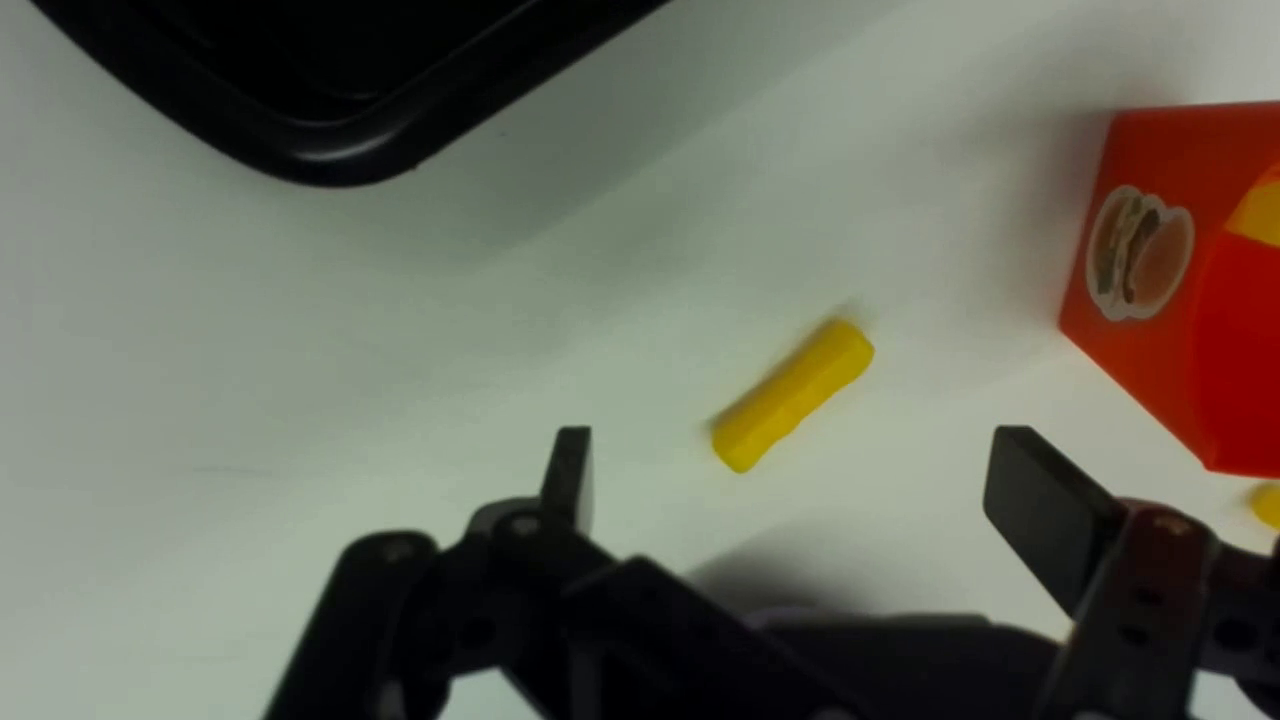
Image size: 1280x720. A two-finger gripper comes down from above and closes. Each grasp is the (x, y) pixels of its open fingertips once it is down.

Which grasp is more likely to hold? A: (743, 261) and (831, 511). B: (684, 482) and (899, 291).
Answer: B

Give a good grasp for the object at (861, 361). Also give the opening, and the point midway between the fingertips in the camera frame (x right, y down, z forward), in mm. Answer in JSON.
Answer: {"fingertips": [[672, 481], [919, 304]], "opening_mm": 89, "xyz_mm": [43, 10, 217]}

